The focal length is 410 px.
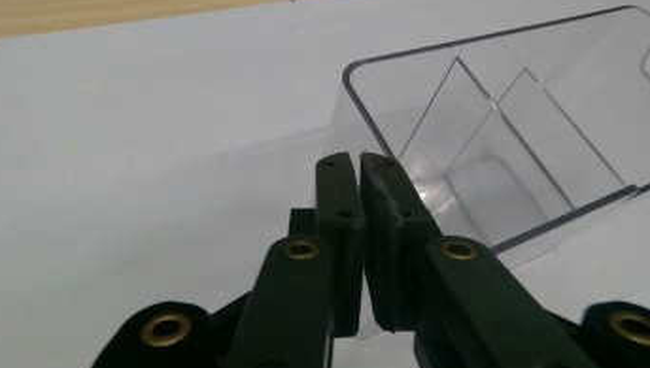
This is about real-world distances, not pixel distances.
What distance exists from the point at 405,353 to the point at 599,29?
14.9 cm

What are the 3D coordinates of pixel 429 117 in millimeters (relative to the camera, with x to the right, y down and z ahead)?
(40, -25, 157)

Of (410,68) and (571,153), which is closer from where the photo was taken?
(410,68)

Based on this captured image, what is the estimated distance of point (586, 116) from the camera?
0.563ft

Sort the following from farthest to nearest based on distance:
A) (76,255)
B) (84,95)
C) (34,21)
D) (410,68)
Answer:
1. (34,21)
2. (84,95)
3. (76,255)
4. (410,68)

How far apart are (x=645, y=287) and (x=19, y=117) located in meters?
0.328

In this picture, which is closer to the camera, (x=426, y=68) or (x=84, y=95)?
(x=426, y=68)

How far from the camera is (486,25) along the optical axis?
0.974 ft

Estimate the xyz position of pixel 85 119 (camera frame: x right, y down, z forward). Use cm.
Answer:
(-12.1, -3.3, 20.7)

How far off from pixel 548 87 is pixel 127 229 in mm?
196

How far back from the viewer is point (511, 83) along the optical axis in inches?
6.26

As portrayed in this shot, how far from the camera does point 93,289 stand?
0.168 m

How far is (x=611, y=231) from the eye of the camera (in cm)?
22.4

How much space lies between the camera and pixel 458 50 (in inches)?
5.02

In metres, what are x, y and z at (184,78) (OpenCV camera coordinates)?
(-0.079, -0.059, 0.230)

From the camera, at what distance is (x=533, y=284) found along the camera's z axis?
0.657 feet

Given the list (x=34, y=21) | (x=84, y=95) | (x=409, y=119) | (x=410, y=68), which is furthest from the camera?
(x=34, y=21)

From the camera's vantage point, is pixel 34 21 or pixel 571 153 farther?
pixel 34 21

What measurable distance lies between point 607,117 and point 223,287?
175 millimetres

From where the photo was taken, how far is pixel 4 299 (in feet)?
0.529

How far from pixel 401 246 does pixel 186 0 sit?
277 mm

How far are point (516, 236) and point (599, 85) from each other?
0.412ft

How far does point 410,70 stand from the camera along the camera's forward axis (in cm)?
12.6
